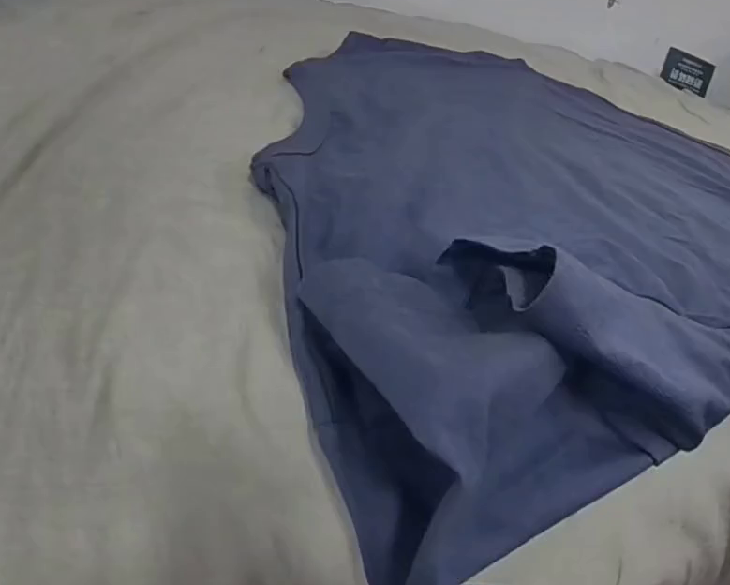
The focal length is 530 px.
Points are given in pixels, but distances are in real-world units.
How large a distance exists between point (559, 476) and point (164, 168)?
0.24 m

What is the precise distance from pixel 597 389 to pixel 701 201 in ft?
0.99

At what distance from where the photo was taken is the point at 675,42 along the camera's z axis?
3.952 ft

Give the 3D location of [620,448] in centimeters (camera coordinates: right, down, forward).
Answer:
(9.3, 5.7, 17.3)

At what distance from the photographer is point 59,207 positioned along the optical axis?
0.23 metres

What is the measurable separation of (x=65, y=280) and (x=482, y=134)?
0.933 feet

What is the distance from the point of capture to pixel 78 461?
5.82 inches

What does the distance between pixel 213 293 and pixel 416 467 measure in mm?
101

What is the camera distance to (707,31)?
117.6 cm

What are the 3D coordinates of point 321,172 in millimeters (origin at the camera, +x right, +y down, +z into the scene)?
(-23, -62, 273)

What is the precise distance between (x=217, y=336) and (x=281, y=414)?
38mm

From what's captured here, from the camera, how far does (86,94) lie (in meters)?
0.35

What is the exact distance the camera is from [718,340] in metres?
0.19

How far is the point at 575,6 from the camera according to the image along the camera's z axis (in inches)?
45.69

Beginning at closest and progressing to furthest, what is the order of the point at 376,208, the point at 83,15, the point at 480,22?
the point at 376,208
the point at 83,15
the point at 480,22

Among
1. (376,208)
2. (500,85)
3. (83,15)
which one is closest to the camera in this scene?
(376,208)

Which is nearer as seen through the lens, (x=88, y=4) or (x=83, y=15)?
(x=83, y=15)

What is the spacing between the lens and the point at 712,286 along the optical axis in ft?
0.87

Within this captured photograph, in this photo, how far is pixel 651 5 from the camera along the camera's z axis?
114.7 centimetres

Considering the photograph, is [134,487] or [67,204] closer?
[134,487]

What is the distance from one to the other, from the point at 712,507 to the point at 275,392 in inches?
7.45

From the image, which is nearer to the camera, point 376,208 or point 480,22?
point 376,208

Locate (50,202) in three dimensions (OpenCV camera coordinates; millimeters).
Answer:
(-155, -47, 235)
